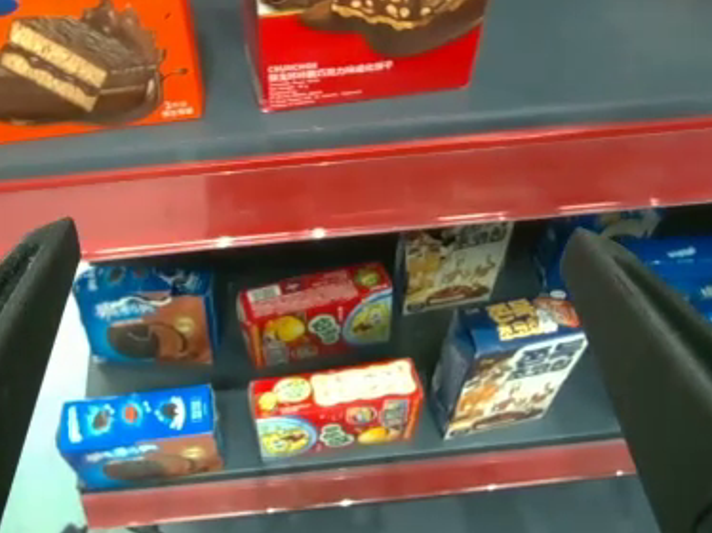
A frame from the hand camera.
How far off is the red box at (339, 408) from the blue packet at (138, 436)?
Roughly 0.175 m.

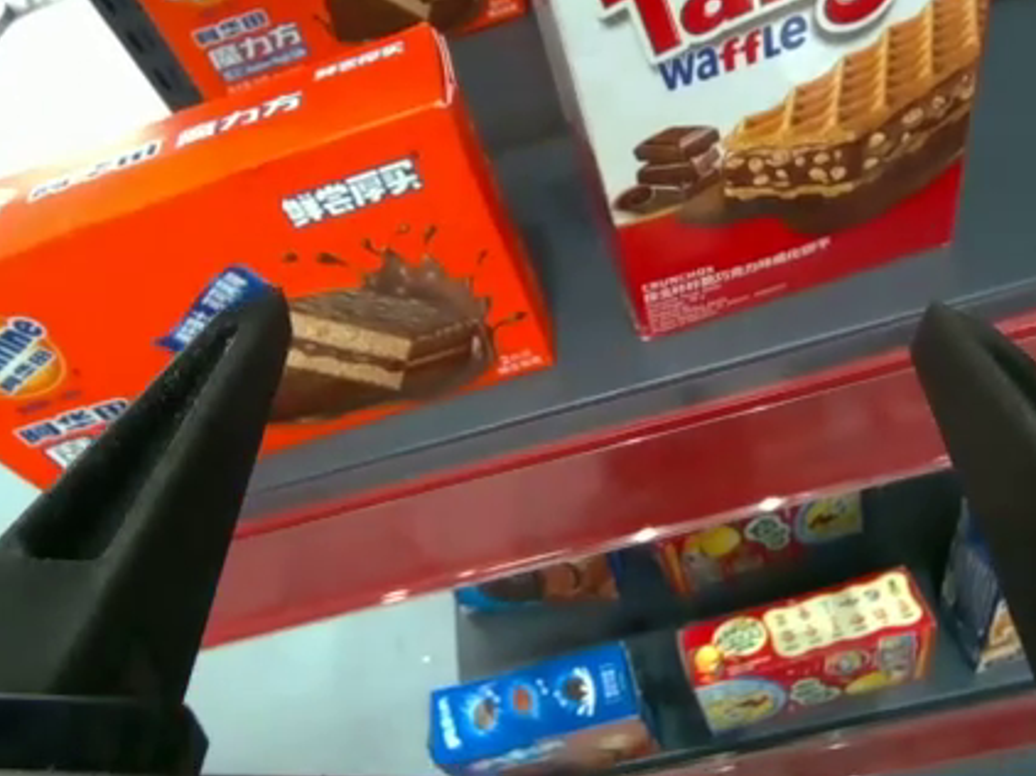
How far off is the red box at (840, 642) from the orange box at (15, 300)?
Roughly 0.457 m.

